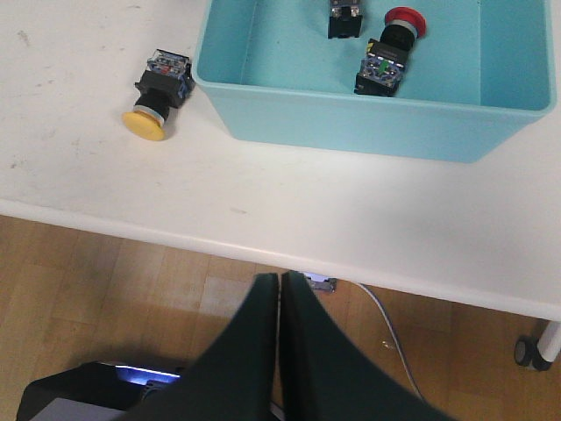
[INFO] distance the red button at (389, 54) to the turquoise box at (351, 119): 94mm.
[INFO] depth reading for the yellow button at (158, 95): 380mm.
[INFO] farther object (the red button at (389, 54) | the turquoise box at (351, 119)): The red button.
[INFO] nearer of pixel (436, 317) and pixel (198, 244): Pixel (198, 244).
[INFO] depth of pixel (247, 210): 367mm.
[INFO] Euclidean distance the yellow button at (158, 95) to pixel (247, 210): 128mm.
